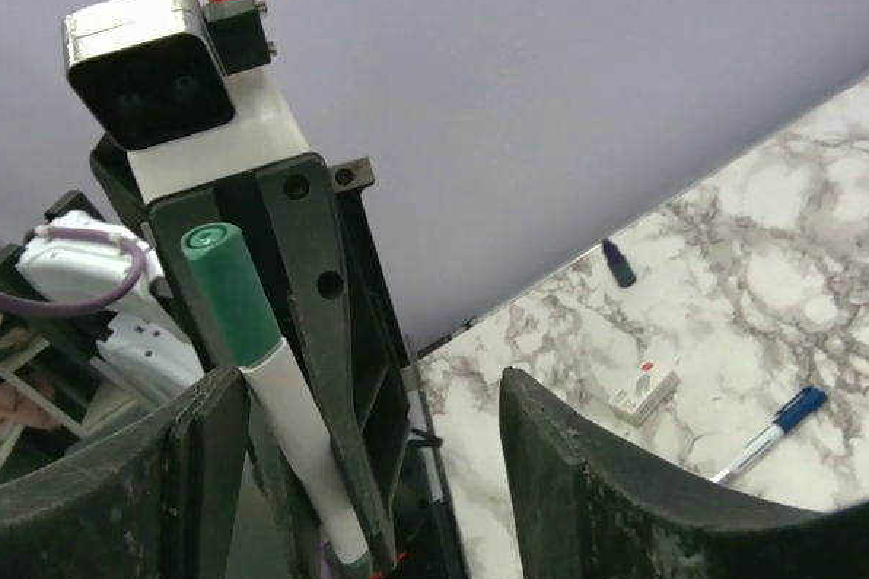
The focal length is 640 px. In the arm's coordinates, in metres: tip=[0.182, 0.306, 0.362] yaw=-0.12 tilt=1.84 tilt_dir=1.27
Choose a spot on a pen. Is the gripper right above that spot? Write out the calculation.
Pen: pixel (306, 435)
Going straight down, the gripper lands at: (373, 380)
Gap right in the picture ≈ -0.022 m
Gap up in the picture ≈ -0.002 m
Picture right, in the arm's axes = (cos(yaw), sin(yaw)) = (cos(-0.12), sin(-0.12)) = (0.993, -0.120)
Picture up, in the arm's axes = (-sin(yaw), cos(yaw)) = (0.120, 0.993)
Move = gap right × picture right + gap up × picture up = -0.022 × (0.993, -0.120) + (-0.002) × (0.120, 0.993) = (-0.022, 0.001) m
Target = tip + move = (0.182, 0.306) + (-0.022, 0.001) = (0.160, 0.307) m
Distance to move = √((-0.022)² + 0.001²) = 0.022 m
Lined up (within 0.02 m)? 0.022 ≥ 0.02, so no
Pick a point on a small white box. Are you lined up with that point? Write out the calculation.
Small white box: pixel (643, 385)
Going straight down, the gripper lands at: (373, 380)
Gap right in the picture ≈ 0.047 m
Gap up in the picture ≈ 0.300 m
Picture right, in the arm's axes = (cos(yaw), sin(yaw)) = (cos(-0.12), sin(-0.12)) = (0.993, -0.120)
Picture up, in the arm's axes = (-sin(yaw), cos(yaw)) = (0.120, 0.993)
Move = gap right × picture right + gap up × picture up = 0.047 × (0.993, -0.120) + 0.300 × (0.120, 0.993) = (0.083, 0.292) m
Target = tip + move = (0.182, 0.306) + (0.083, 0.292) = (0.265, 0.598) m
Distance to move = √(0.083² + 0.292²) = 0.304 m
Lined up (within 0.02 m)? 0.304 ≥ 0.02, so no
